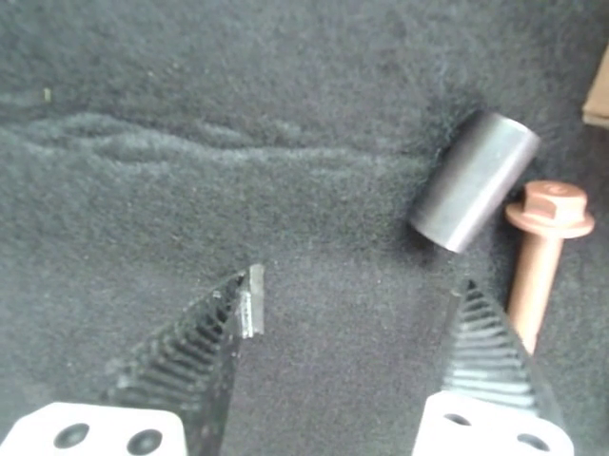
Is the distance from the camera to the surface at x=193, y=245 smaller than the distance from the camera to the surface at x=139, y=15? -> No
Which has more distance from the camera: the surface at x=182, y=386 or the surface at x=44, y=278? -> The surface at x=44, y=278
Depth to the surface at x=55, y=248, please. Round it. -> 0.13 metres
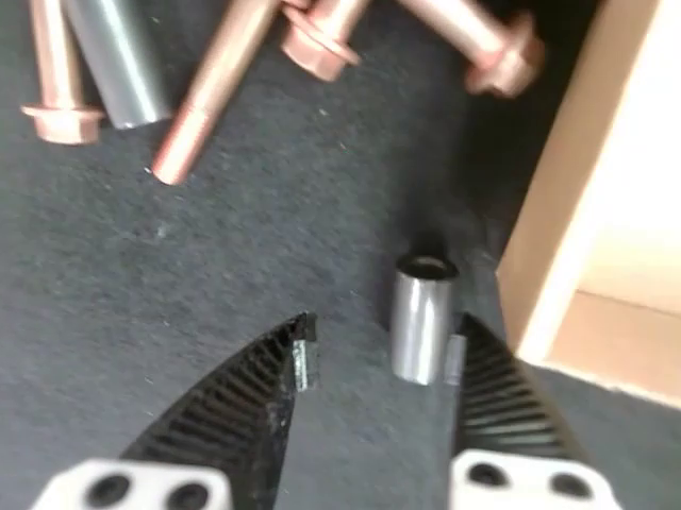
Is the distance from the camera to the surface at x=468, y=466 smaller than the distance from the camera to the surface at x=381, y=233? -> Yes
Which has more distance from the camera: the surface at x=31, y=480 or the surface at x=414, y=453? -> The surface at x=31, y=480
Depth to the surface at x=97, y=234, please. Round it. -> 0.17 metres
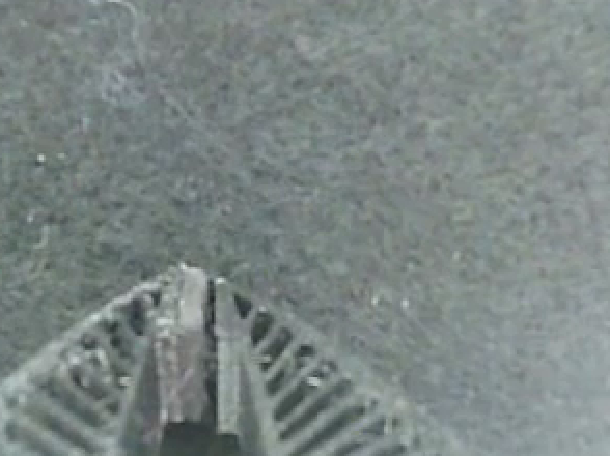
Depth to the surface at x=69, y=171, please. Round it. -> 0.13 metres
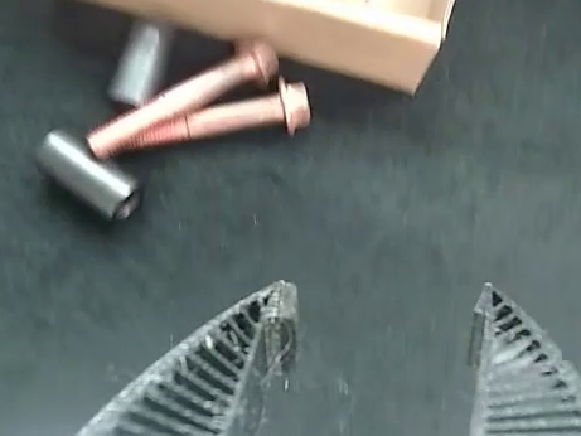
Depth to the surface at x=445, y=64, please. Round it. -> 0.25 metres
